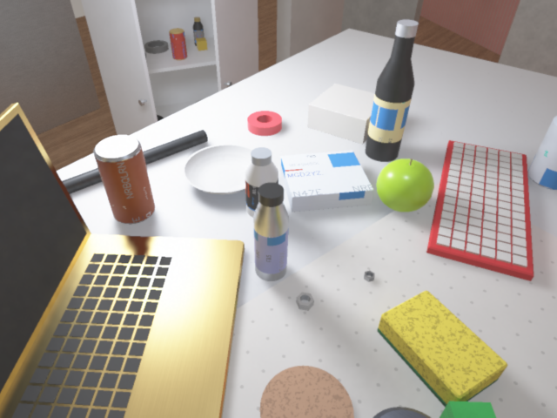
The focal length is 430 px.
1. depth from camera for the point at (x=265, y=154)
Somewhere near 60.2 cm.
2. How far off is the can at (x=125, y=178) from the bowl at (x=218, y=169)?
Best guess: 19.7 cm.
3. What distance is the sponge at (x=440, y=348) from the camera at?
Depth: 45.7 cm.
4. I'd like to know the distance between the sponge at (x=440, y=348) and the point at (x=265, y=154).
Best guess: 32.6 cm.
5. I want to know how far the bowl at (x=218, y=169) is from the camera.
It's 74.8 cm away.
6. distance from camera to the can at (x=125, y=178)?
Roughly 58.5 cm.
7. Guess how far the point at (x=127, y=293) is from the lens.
Close to 52.5 cm.
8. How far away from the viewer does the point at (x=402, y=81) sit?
Approximately 68.3 cm.
